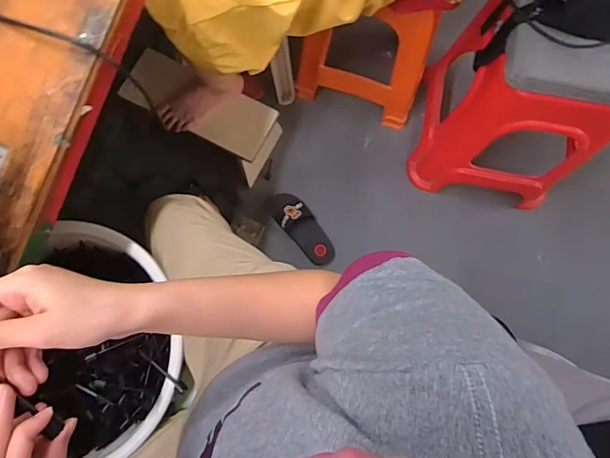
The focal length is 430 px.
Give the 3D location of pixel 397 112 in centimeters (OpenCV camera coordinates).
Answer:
(25.2, -31.6, 116.1)

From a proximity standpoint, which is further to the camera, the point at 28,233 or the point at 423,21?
the point at 423,21

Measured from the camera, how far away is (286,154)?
1.215 metres

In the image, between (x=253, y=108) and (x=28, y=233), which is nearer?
(x=28, y=233)

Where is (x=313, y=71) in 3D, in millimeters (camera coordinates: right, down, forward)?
(21, -417, 1126)

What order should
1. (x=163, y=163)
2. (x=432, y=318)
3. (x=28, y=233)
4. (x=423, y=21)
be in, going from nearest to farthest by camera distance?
(x=432, y=318), (x=28, y=233), (x=423, y=21), (x=163, y=163)

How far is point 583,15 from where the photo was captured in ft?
2.298

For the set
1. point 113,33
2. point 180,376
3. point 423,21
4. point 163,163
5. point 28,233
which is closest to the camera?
point 28,233

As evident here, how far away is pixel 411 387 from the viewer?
0.214m

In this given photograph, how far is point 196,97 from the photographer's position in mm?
1029

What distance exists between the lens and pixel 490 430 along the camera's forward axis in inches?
7.49

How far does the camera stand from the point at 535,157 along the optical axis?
1280 mm

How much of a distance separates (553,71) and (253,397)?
0.736 m

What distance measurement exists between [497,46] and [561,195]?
0.628 metres

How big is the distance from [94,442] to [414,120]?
1.052 metres

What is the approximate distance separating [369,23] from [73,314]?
112.4 cm

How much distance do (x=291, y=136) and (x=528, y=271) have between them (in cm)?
80.6

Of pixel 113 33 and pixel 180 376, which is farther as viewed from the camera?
pixel 180 376

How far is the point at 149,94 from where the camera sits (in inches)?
43.93

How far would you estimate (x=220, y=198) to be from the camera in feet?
3.800

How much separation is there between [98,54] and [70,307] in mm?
332

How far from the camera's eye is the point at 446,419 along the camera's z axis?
0.650 ft

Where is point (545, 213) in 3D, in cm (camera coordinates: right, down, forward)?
(71.0, -4.7, 126.1)
